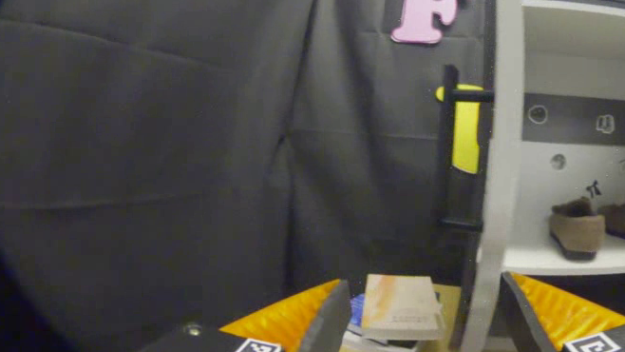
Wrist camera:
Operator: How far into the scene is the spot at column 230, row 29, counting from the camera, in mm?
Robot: I'd estimate 814 mm.
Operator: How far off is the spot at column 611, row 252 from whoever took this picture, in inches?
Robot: Around 12.5 in.
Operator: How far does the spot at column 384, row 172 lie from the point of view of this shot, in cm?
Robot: Close to 104.6 cm.
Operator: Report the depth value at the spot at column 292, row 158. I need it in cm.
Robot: The depth is 116.6 cm.
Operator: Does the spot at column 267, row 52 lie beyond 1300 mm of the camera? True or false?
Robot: False.
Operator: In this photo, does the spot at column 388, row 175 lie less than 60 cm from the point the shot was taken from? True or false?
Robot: False.
